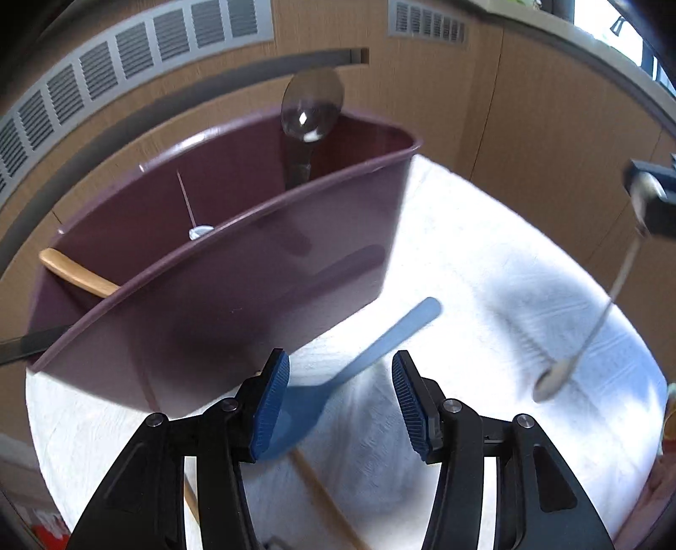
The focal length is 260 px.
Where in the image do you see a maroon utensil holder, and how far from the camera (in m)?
[236, 287], 0.080 m

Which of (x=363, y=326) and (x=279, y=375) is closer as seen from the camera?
(x=279, y=375)

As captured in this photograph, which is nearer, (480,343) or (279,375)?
(279,375)

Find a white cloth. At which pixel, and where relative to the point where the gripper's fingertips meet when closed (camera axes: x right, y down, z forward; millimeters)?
(464,262), offset (100, -53, 57)

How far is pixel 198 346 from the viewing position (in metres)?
0.09

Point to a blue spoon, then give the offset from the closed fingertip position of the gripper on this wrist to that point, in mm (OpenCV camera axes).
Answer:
(359,364), offset (12, 11, 18)

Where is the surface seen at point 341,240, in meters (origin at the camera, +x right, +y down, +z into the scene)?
(0.001, -0.018, 0.099)

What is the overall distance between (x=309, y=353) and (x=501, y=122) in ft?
2.43

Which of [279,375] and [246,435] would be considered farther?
[279,375]

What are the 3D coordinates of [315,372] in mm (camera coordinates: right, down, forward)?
(-13, 51, 146)

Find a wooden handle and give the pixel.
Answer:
(76,273)

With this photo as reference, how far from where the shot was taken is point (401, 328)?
0.16 m

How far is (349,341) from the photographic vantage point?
0.16 m

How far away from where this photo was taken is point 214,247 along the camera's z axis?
0.06 m

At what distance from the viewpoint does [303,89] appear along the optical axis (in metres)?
0.11

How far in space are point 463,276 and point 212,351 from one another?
172mm

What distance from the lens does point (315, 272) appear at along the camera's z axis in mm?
104

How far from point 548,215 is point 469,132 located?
33.2 cm

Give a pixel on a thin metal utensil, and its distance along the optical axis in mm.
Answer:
(190,211), 119 mm

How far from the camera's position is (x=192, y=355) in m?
0.09

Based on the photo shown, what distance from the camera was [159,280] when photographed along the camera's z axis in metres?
0.06

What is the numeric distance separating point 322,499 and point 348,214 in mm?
140

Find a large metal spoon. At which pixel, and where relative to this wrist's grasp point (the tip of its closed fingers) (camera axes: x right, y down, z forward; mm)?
[312,105], offset (-13, -126, -22)
